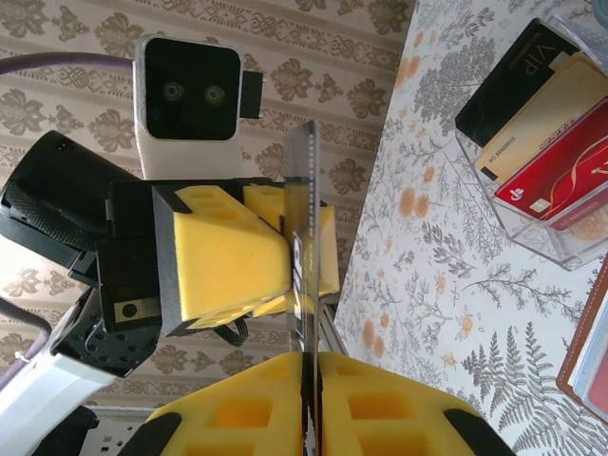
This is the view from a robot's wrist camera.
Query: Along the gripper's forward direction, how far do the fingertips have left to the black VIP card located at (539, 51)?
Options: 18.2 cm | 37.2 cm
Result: 18.2 cm
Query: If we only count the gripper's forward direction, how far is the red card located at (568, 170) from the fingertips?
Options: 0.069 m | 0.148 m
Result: 0.148 m
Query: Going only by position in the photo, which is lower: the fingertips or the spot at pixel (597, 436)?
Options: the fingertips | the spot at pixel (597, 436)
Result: the spot at pixel (597, 436)
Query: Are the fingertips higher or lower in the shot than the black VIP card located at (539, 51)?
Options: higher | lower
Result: lower
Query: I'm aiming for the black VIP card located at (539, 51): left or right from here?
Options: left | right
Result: right
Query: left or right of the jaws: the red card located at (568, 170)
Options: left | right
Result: right
